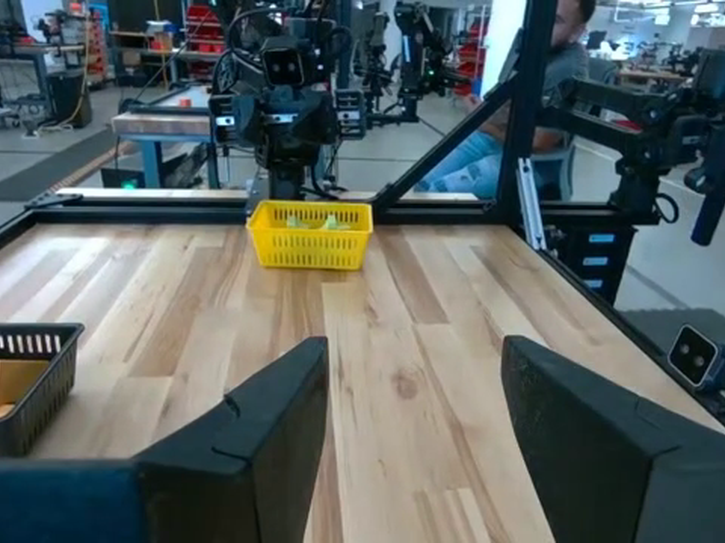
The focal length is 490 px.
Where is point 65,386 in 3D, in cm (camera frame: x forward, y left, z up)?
(38.6, 23.2, -9.0)

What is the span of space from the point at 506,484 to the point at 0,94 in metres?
5.97

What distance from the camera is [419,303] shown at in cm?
55.9

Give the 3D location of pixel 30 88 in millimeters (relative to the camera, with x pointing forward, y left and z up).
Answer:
(4821, 3214, 1781)

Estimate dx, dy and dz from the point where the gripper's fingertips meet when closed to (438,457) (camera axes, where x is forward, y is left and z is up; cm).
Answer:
(24.2, -4.2, -11.5)

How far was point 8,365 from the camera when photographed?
1.135 feet

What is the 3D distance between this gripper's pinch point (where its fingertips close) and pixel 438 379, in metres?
0.34

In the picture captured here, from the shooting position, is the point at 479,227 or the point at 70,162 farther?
the point at 70,162

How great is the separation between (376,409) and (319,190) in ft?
1.48

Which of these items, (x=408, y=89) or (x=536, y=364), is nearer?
(x=536, y=364)

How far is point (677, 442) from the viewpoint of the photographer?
59mm

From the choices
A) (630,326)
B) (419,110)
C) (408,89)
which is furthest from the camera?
(419,110)

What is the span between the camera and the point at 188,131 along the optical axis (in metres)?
1.71

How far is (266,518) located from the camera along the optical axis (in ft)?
0.21

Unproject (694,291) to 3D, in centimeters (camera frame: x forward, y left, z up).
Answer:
(263.2, -183.9, -11.3)

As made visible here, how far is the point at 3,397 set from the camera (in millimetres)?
338

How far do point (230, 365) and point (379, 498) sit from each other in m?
0.19

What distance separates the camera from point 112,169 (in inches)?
99.71

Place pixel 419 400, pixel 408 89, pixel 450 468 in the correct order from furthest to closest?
pixel 408 89 → pixel 419 400 → pixel 450 468

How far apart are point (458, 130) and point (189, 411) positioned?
22.28 inches

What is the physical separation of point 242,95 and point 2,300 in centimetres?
33.9

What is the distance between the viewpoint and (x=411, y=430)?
37.4cm

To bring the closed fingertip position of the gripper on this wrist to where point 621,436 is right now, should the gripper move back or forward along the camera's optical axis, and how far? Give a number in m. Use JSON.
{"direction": "back", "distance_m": 0.047}

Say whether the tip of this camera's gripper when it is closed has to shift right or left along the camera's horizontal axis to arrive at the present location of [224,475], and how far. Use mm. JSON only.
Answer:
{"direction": "left", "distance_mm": 28}

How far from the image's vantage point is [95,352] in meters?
0.45

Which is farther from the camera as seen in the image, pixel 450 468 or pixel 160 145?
pixel 160 145

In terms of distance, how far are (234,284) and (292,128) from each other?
19.3 cm
